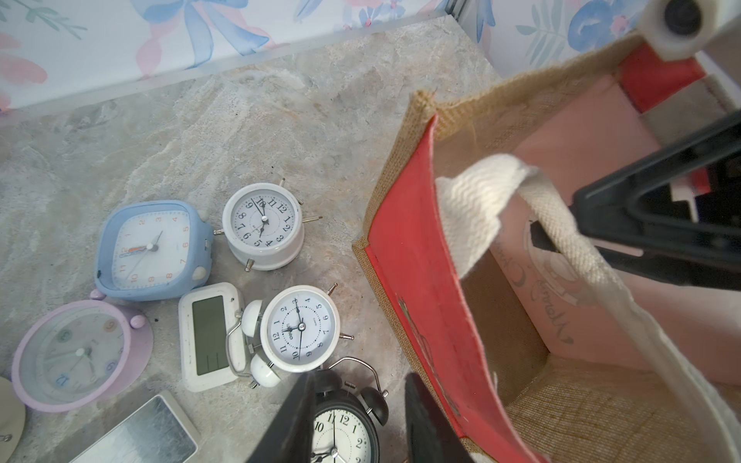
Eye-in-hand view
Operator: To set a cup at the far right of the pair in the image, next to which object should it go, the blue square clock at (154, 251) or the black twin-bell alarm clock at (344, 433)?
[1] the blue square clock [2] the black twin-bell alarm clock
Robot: [2] the black twin-bell alarm clock
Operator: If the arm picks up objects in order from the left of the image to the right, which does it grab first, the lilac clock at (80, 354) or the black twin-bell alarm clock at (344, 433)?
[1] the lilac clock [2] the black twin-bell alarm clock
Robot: [1] the lilac clock
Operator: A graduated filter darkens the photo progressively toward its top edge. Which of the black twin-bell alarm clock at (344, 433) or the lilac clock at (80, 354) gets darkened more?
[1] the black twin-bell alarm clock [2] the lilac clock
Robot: [2] the lilac clock
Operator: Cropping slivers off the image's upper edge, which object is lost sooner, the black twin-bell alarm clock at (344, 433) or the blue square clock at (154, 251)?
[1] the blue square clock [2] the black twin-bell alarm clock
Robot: [1] the blue square clock
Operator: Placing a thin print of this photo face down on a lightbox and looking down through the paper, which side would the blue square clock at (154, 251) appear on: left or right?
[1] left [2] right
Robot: [2] right
